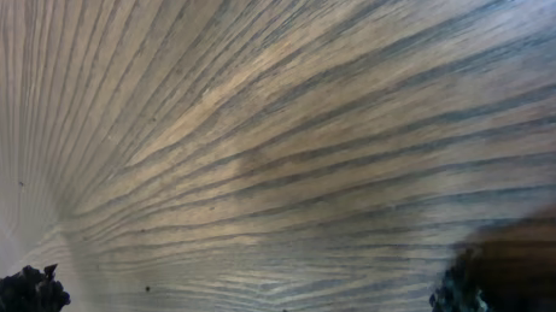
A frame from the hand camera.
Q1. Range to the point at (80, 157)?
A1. Roughly 0.23 metres

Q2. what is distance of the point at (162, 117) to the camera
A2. Roughly 0.15 metres

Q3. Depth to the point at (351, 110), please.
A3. Roughly 0.10 metres

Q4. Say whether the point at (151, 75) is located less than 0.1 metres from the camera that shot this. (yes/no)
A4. No

